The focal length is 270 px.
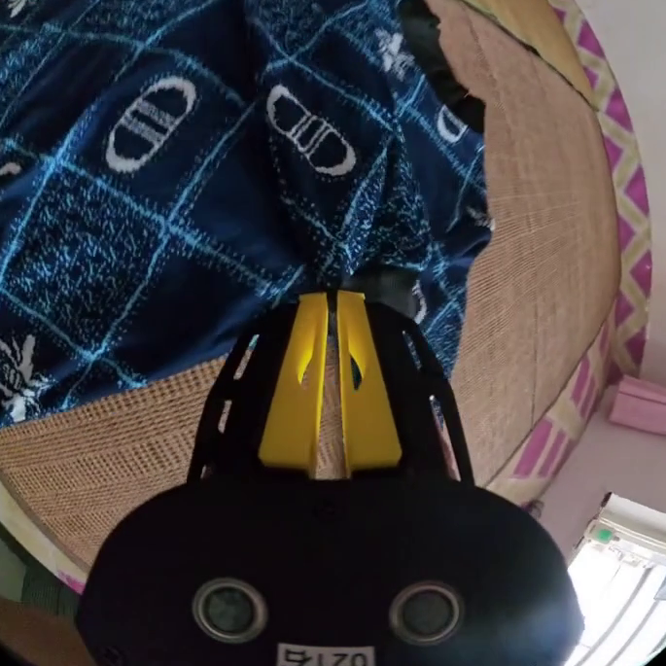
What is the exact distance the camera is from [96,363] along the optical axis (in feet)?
0.53

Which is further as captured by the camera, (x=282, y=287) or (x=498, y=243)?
(x=498, y=243)

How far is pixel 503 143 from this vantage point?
327mm

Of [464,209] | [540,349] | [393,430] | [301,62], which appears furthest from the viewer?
[540,349]

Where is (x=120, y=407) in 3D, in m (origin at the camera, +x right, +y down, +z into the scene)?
(-0.176, 0.068, 0.186)

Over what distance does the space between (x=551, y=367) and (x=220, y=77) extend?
0.78 meters

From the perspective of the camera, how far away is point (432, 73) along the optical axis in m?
0.23

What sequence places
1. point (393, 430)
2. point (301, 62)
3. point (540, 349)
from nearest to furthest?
point (393, 430), point (301, 62), point (540, 349)

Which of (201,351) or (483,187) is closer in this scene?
(201,351)

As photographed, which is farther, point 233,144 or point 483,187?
point 483,187

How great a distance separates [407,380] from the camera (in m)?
0.08

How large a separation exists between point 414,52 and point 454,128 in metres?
0.11

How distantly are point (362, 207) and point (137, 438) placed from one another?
0.921 feet

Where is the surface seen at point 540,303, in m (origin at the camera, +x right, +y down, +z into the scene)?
(0.404, -0.045, 0.444)

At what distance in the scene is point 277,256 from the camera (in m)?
0.20

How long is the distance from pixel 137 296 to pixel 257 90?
0.622 feet

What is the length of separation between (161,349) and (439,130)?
0.36 metres

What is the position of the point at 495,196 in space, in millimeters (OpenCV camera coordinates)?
(241, -193, 329)

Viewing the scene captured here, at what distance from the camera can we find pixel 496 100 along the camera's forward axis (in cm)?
30.7

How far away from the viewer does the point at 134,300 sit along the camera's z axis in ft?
0.56

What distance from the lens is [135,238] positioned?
0.521 feet

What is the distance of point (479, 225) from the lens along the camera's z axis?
0.29 m

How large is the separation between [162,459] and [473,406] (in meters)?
0.40
